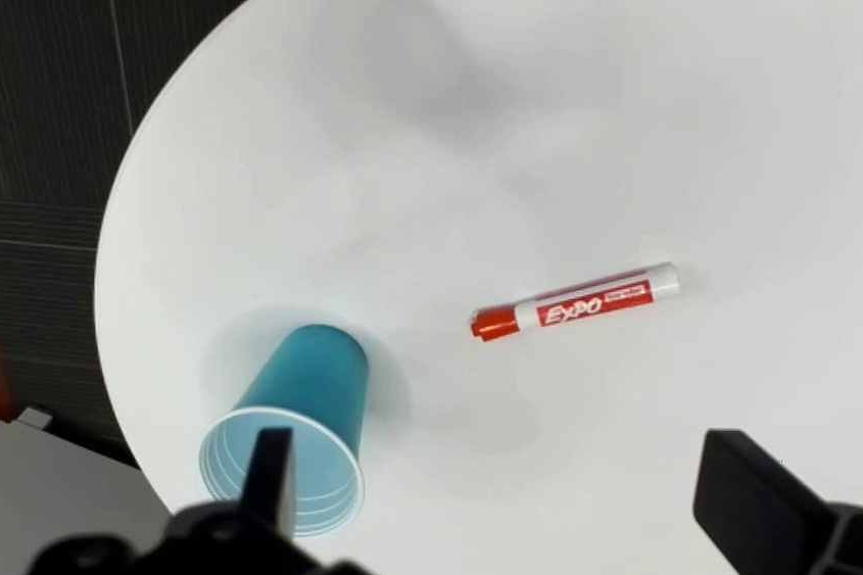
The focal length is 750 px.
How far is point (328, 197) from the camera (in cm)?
43.9
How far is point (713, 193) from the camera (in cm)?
40.4
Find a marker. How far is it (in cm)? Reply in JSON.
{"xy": [639, 287], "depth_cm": 42.7}
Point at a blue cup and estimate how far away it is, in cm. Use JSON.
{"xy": [303, 394], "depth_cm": 41.2}
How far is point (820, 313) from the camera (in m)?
0.43
